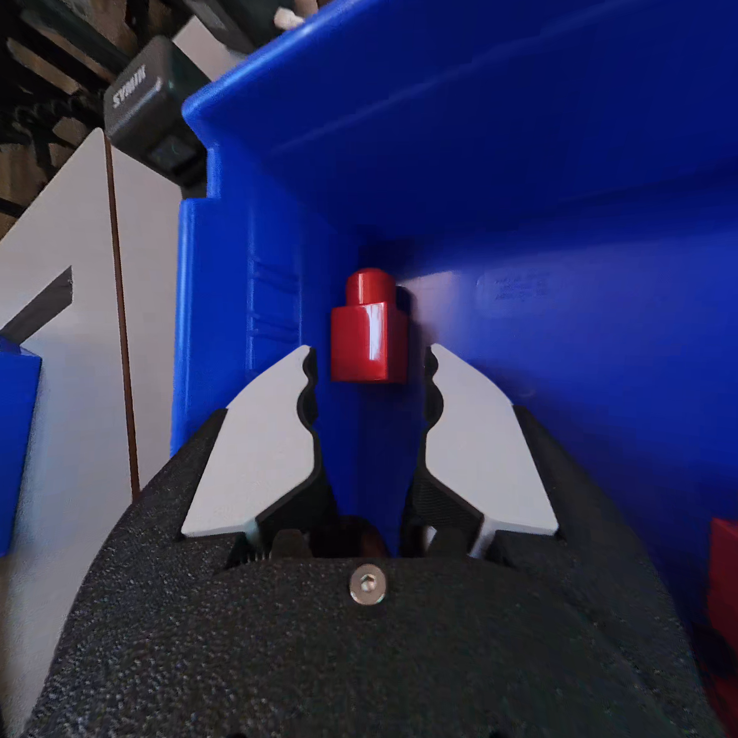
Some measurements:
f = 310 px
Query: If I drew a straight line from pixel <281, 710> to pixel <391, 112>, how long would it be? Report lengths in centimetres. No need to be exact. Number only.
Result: 15
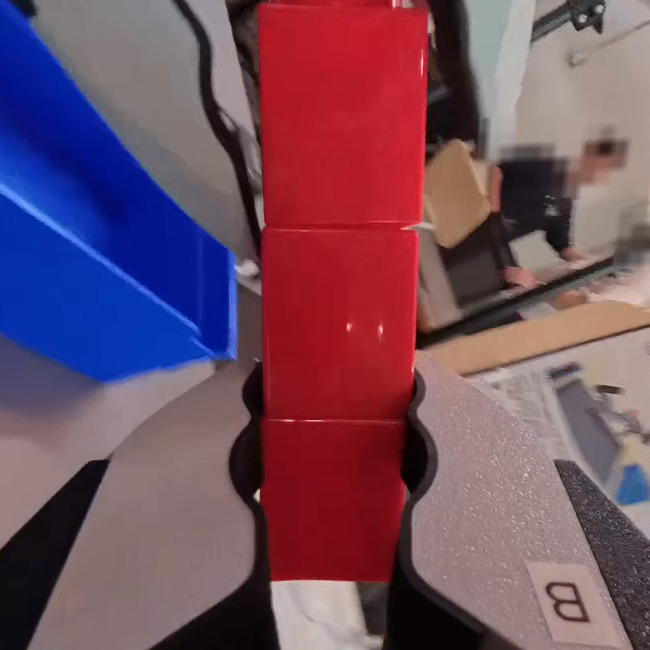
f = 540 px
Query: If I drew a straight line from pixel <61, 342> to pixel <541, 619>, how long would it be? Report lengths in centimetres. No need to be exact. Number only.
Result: 33
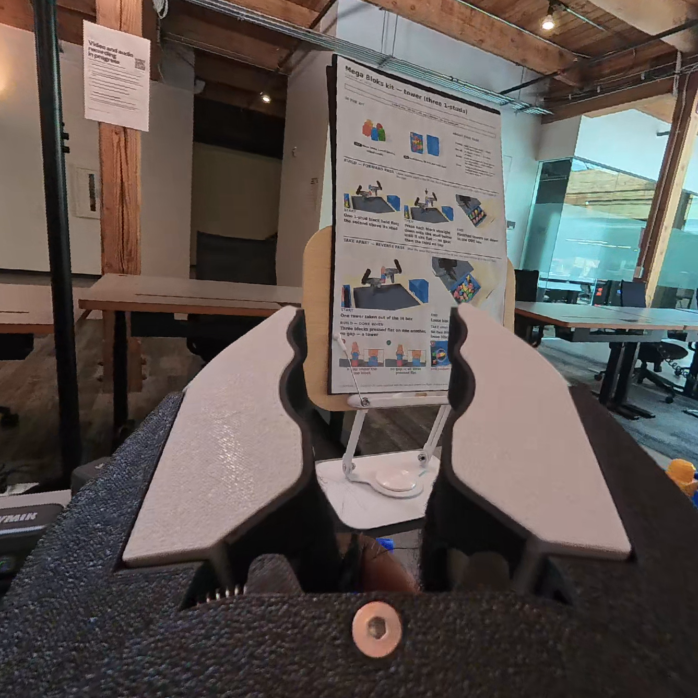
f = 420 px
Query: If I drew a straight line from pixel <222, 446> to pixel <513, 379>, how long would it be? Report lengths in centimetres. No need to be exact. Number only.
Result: 6
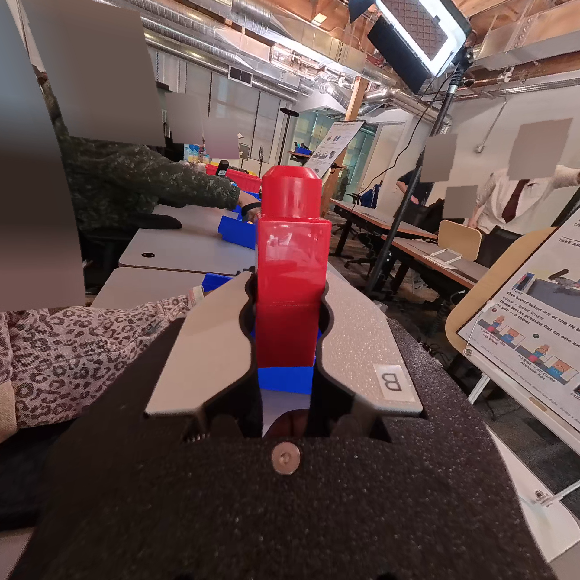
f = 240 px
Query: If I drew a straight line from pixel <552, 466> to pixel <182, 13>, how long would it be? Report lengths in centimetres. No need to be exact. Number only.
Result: 718
